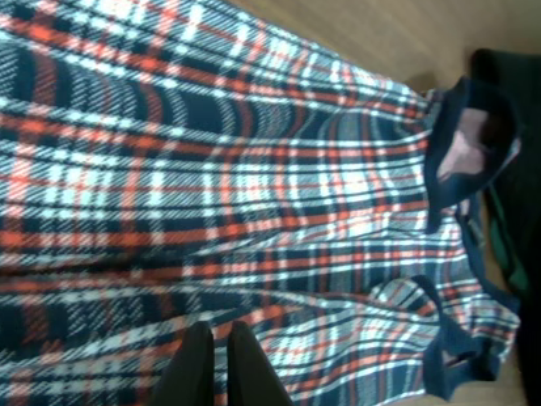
How big is the depth gap between the point at [198, 292] and the point at [13, 83] in centimeters?
3.3 cm

Compute the depth difference, the point at [510, 7] minus the point at [12, 309]. Answer in centimeters.
48.7 cm

distance from the point at [510, 7] to the point at [12, 309] in centimeters?
69.4 cm

Is it the point at [508, 316] or the point at [366, 351] that's closer to the camera?
the point at [366, 351]

Between the point at [508, 316] and the point at [198, 292], what's the distance in centimeters?
36.4 cm

Let me know the depth of the point at [266, 91]. Answer in centimeters.
21.0 cm

how far away is the point at [13, 83] from the point at [266, 91]
Answer in centimeters.
12.2 cm

